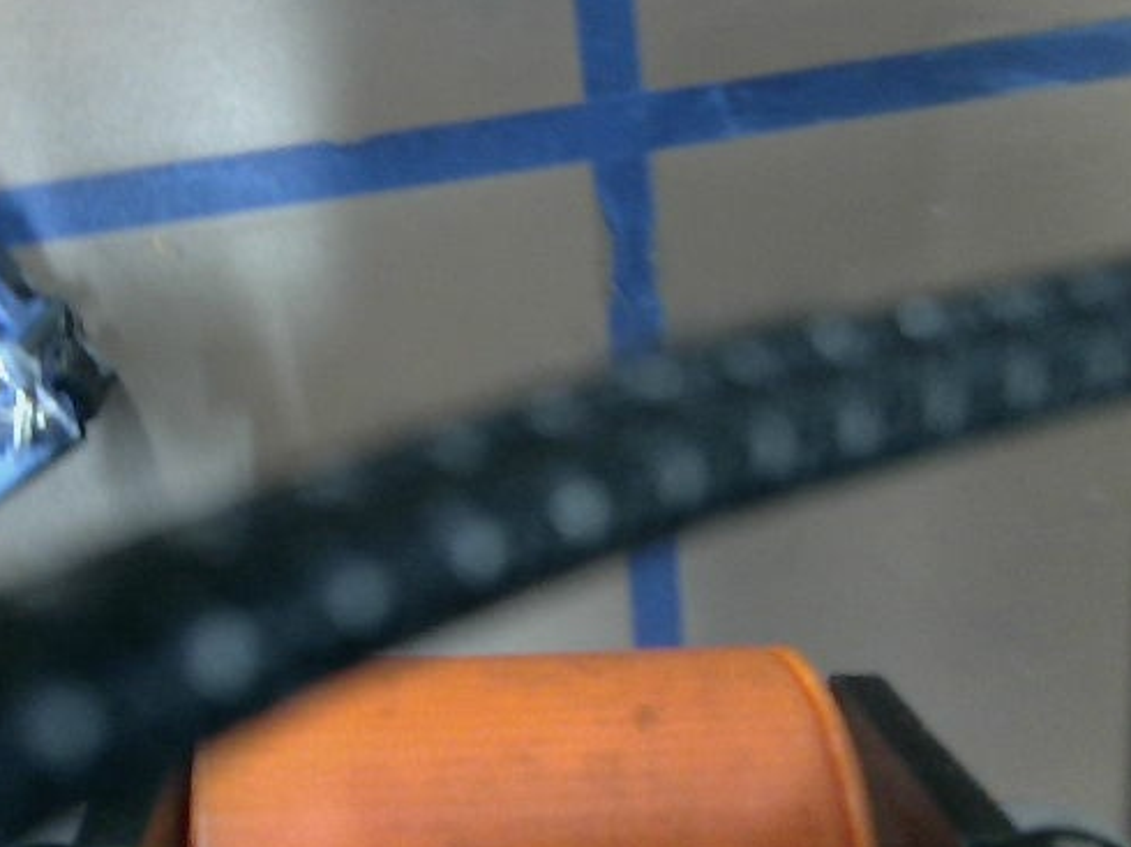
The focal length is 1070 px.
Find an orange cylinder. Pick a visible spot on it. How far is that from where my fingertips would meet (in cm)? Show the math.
Where the fingertips would meet: pixel (509, 711), depth: about 16.0 cm
Orange cylinder: pixel (693, 762), depth: about 12.3 cm
Ahead = object depth - fingertip depth = 12.3 - 16.0 = -3.7 cm
Right of the fingertips: about 1.8 cm
Down from the fingertips: about -0.7 cm
Total distance = sqrt(ahead^2 + right^2 + down^2) = sqrt((-3.7)^2 + 1.8^2 + (-0.7)^2) = 4.2 cm
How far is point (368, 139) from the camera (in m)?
0.180
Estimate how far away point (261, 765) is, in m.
0.126
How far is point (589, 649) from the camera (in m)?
0.211
